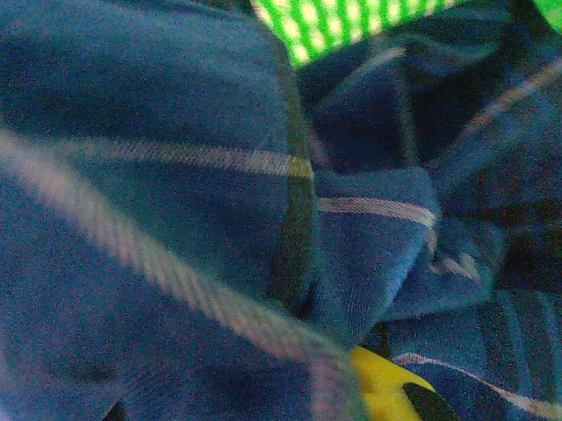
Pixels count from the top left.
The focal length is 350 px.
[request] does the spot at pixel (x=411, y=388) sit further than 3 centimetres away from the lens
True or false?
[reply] True.
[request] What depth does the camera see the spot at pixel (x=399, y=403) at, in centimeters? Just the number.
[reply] 5.7
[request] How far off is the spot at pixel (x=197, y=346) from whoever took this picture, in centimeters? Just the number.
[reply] 6.5
